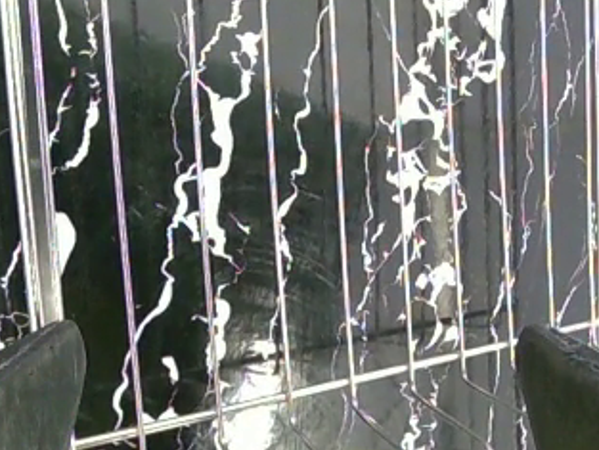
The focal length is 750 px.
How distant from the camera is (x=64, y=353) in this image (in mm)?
137

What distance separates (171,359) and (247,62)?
0.399ft

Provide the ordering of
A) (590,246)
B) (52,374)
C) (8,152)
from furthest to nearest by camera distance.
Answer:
1. (590,246)
2. (8,152)
3. (52,374)

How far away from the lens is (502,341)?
0.39 meters

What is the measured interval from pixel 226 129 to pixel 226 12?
0.150 ft

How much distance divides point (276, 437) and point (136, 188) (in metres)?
0.12

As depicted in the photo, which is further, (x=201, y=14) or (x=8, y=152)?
(x=201, y=14)

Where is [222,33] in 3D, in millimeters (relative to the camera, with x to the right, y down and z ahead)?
(-30, -75, 297)

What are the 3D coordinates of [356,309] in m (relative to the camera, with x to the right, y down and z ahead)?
(0.026, 0.038, 0.336)

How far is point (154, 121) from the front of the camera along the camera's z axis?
28.4cm

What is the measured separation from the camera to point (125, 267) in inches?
10.99

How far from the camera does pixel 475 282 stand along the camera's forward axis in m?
0.37

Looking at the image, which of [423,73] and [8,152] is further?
[423,73]

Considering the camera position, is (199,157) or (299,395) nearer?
(199,157)

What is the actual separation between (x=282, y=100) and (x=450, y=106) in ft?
0.30

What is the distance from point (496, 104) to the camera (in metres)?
0.38

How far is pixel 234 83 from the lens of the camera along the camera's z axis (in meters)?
0.30

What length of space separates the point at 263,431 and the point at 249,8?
17.4 centimetres

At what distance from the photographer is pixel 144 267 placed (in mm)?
284

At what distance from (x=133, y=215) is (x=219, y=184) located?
3.7cm

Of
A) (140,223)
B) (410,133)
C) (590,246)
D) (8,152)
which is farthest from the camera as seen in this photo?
(590,246)

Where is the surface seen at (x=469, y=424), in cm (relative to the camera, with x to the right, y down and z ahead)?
(8.7, 10.2, 37.5)

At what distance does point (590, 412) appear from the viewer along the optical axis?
0.11 metres
